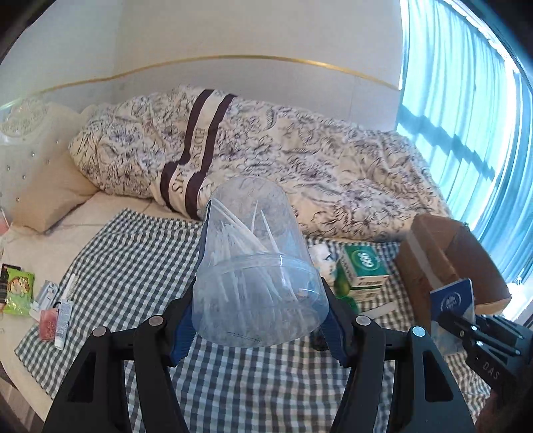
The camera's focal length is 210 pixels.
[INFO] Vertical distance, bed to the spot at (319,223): 46mm.
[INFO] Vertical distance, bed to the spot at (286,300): 251mm.
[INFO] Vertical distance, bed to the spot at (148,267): 0mm.
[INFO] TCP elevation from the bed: 215mm.
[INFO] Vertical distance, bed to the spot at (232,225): 258mm.
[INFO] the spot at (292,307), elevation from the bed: 247mm.
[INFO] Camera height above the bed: 319mm.
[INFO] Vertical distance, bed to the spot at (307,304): 248mm.
